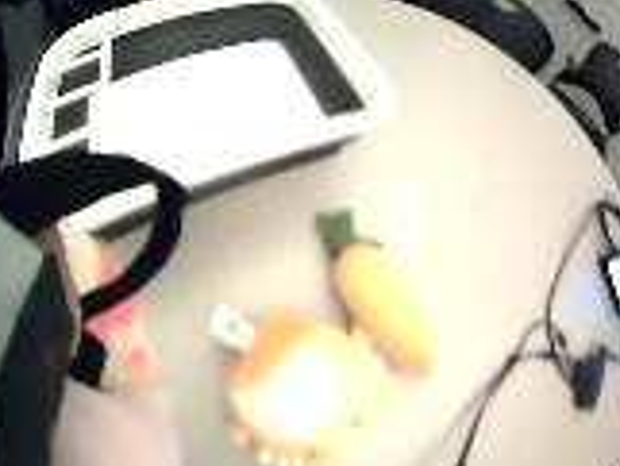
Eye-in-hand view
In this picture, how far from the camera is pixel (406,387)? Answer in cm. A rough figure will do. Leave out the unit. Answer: 31
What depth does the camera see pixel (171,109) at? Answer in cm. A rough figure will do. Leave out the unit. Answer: 33
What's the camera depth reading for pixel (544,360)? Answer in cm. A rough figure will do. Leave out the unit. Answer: 32
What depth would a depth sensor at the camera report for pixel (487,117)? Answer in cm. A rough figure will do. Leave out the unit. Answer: 45
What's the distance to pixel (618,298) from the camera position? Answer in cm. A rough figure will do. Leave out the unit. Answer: 36
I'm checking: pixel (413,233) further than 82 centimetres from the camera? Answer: no
